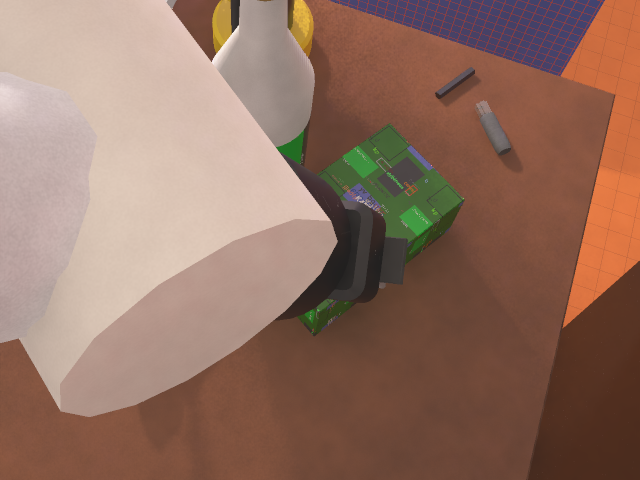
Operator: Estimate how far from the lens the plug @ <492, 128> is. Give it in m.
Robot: ~0.787 m
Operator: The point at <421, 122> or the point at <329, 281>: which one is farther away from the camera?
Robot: the point at <421, 122>
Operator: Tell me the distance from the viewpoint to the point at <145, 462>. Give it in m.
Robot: ~0.648 m
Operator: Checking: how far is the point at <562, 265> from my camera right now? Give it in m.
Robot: ~0.748 m
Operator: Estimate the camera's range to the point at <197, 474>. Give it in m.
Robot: ~0.647 m
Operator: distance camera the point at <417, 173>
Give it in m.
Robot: ~0.702 m
